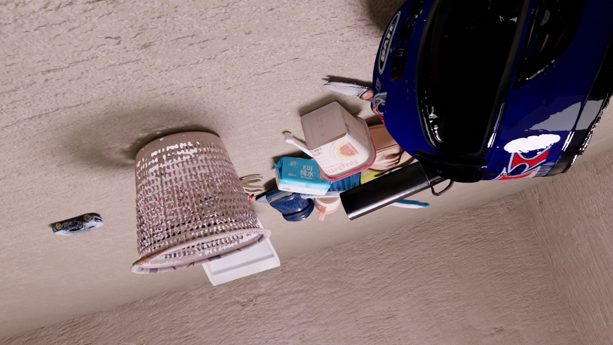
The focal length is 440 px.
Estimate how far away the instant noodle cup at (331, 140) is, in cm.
81.1
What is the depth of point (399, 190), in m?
0.935
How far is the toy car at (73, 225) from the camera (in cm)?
96.3
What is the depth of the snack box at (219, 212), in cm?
111.4
